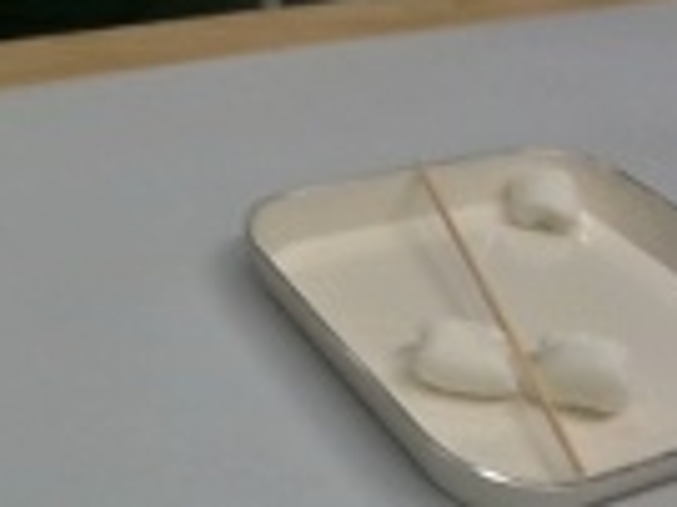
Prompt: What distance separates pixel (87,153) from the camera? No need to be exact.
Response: 16 in

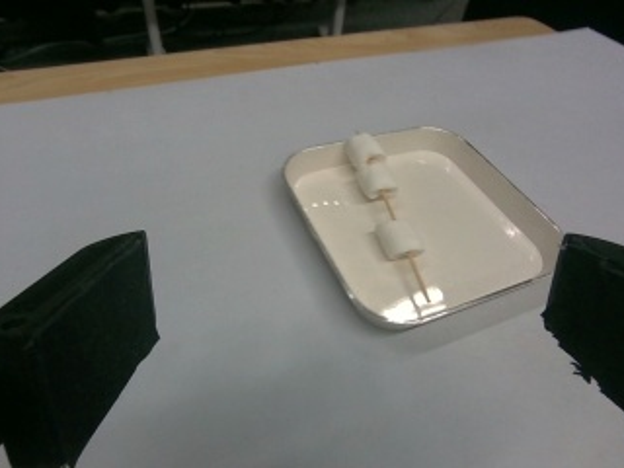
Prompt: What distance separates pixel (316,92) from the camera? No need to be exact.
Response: 15 in

